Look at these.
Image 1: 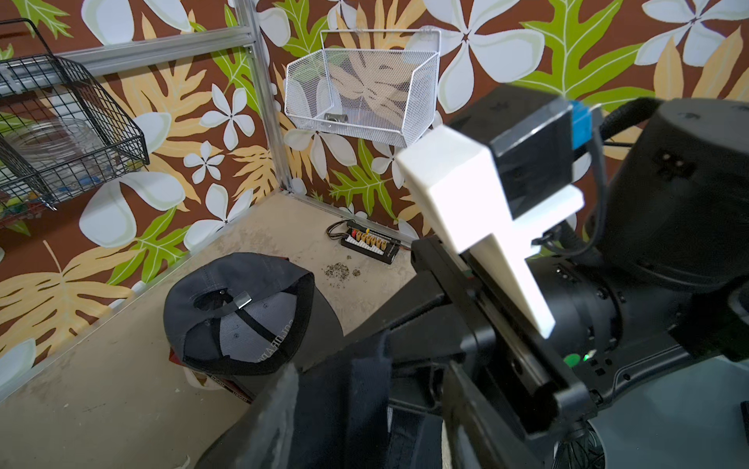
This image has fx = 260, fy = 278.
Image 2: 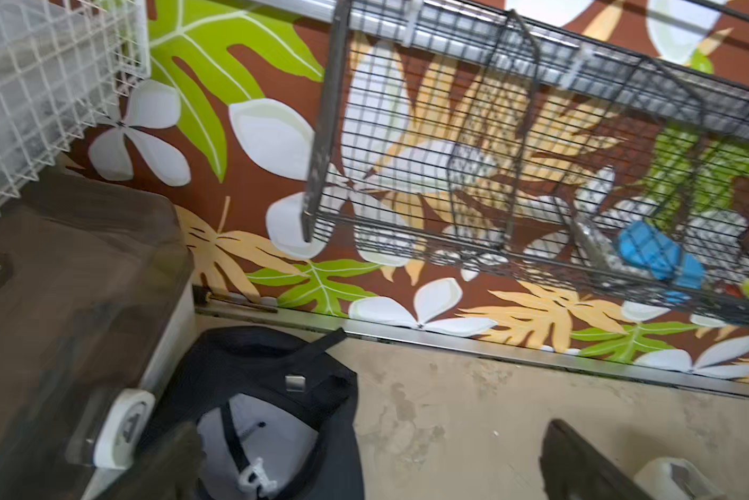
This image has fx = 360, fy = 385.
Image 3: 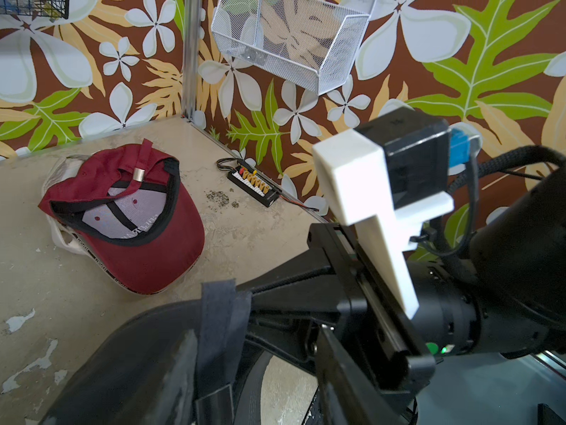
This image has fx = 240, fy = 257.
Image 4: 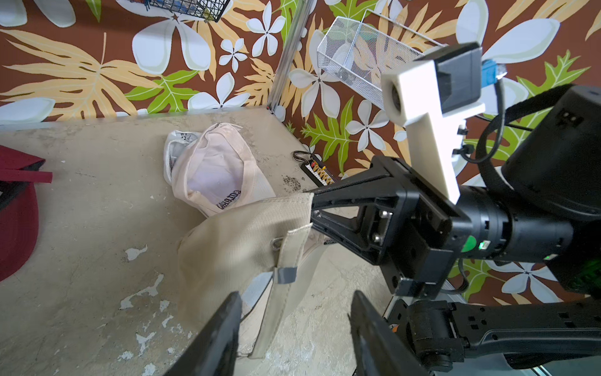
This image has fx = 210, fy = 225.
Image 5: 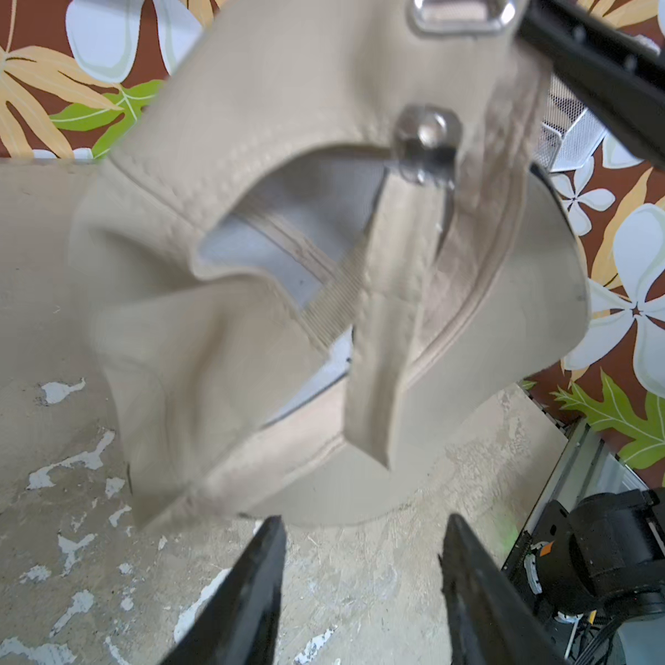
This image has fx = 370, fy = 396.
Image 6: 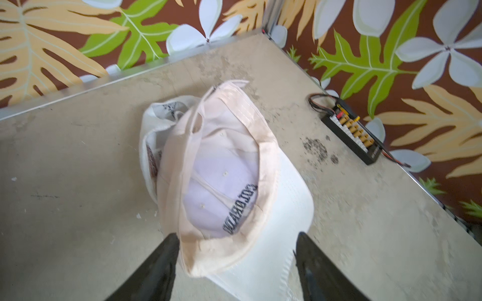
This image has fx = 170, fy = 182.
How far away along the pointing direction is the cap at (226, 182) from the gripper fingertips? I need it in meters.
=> 0.158
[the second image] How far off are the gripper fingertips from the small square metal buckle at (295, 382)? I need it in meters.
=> 0.313
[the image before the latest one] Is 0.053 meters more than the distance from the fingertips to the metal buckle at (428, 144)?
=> nope
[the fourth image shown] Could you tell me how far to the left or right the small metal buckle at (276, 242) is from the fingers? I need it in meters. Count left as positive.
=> 0.016
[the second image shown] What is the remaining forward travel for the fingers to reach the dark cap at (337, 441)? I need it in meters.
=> 0.178
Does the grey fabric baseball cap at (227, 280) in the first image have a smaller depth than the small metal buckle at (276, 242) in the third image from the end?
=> nope
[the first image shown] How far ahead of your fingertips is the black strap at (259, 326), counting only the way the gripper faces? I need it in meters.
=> 0.269
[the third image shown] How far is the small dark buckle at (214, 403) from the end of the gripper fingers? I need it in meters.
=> 0.050
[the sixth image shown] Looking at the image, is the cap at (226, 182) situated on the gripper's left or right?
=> left
